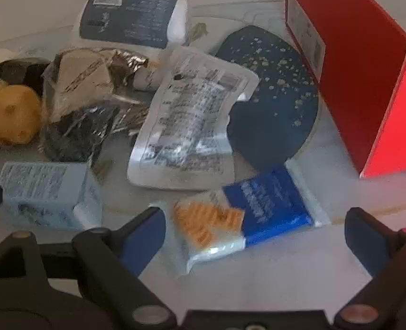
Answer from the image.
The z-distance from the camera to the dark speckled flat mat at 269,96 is 280 millimeters.
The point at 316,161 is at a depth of 236 millimeters.
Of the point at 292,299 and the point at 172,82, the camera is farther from the point at 172,82.
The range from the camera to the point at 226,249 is 192 millimeters.
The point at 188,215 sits 203 millimeters from the camera.
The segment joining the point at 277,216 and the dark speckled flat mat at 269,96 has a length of 120 millimeters.
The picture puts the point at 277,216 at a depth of 196 millimeters.
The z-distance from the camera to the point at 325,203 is 214 millimeters.
